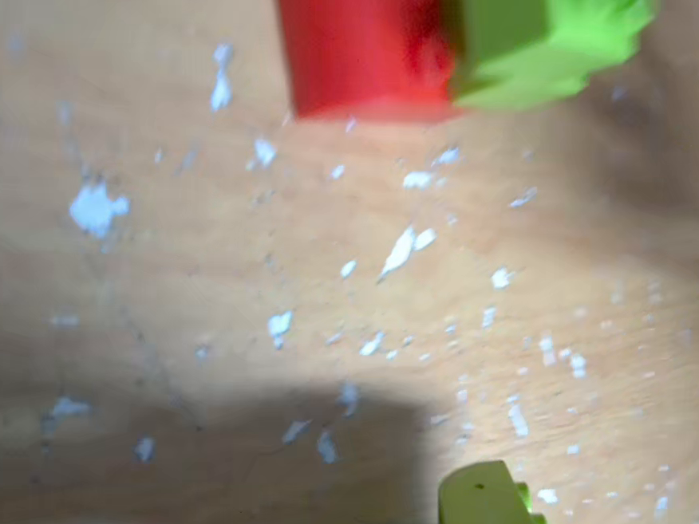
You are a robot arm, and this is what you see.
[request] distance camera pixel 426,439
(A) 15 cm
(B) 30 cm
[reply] A
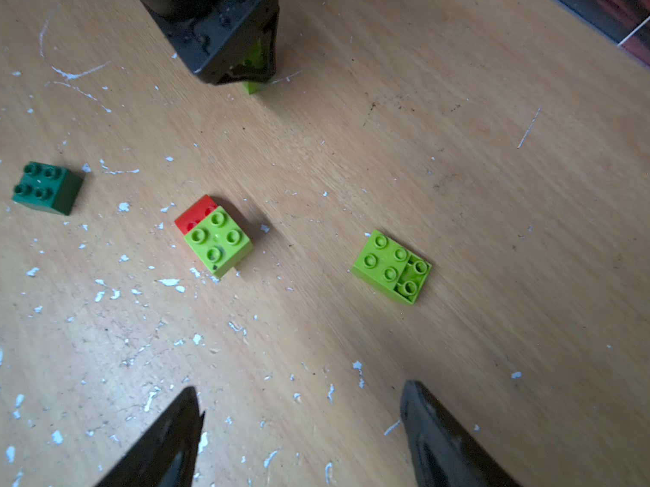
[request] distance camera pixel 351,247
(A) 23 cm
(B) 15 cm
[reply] A
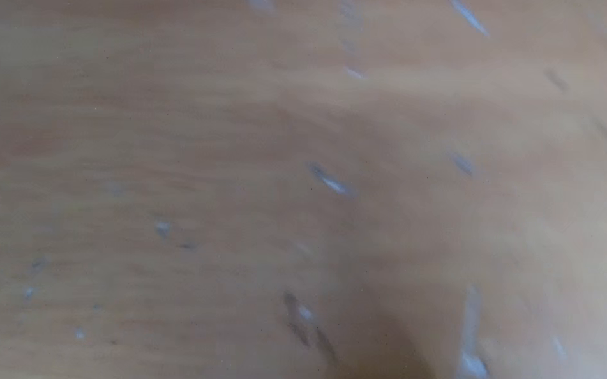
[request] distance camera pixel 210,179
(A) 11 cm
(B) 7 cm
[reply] A
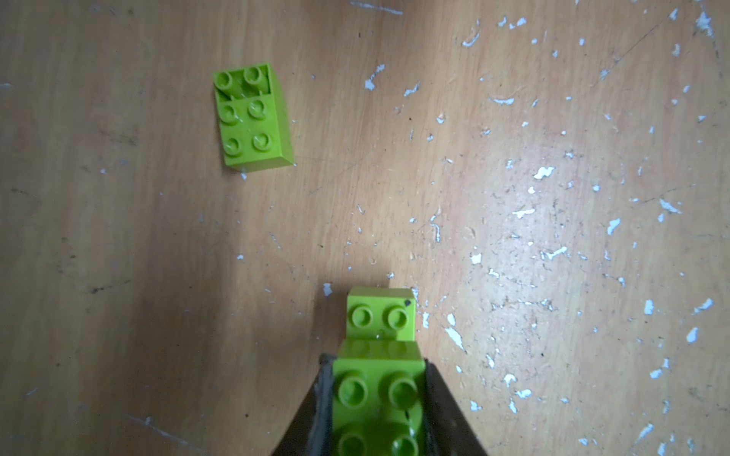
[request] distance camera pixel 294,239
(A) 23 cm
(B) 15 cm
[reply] B
